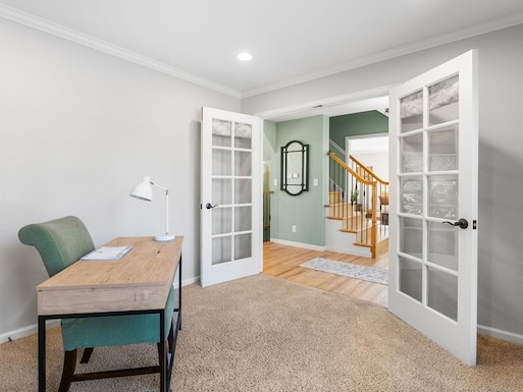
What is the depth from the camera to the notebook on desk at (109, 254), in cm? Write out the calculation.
Edge pixels: (80, 259), (132, 246)
Actual size across the view ≈ 33.2 cm
Size in pixels = √((132 - 80)² + (259 - 246)²) = 54 px
Focal length ≈ 280 px
Depth = focal length · actual size / size in pixels = 280 · 33.2 / 54 = 172.1 cm
